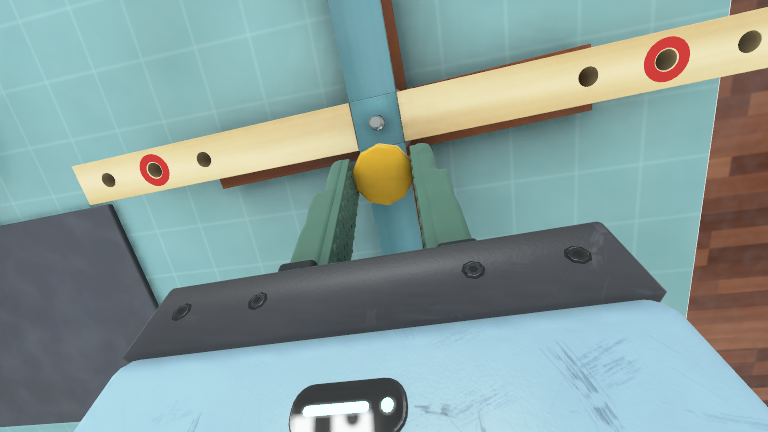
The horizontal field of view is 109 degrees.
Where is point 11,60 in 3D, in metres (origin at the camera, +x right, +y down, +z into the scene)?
(-0.335, -0.140, 0.250)

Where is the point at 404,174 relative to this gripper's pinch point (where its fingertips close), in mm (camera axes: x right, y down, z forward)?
(11, 5, -10)

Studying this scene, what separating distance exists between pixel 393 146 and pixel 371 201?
0.030m

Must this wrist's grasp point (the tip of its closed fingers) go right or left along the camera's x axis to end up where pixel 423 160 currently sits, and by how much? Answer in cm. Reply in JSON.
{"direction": "right", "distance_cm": 1.8}

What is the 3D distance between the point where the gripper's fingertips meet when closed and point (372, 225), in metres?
0.117

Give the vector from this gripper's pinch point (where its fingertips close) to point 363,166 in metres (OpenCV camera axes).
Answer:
(-0.010, 0.001, -0.009)

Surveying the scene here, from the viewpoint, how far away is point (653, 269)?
0.816 feet

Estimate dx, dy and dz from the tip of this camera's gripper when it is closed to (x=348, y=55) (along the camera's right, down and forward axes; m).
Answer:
(-0.021, -0.071, 0.018)

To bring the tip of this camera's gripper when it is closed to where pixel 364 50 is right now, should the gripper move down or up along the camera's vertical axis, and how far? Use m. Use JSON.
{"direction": "up", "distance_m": 0.074}

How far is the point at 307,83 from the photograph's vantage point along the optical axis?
9.15 inches

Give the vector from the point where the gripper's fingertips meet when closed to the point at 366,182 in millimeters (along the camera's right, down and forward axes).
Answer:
(-9, 9, -7)

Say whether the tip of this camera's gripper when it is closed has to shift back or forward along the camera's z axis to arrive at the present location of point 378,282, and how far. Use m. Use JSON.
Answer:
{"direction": "back", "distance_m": 0.088}

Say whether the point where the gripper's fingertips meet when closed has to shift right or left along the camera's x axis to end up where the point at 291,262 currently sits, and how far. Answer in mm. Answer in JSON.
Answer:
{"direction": "left", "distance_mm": 29}

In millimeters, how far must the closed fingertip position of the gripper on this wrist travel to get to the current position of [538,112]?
102

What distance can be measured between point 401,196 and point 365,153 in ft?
0.093

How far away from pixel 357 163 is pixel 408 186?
0.093 ft

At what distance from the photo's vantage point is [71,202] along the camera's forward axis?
0.285 m

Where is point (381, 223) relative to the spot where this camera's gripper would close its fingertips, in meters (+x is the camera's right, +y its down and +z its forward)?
(-0.001, 0.031, 0.045)

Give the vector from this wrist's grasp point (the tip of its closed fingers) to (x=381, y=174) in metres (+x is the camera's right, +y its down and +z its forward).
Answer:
(-0.001, 0.005, -0.009)

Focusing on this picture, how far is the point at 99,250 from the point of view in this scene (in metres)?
0.291
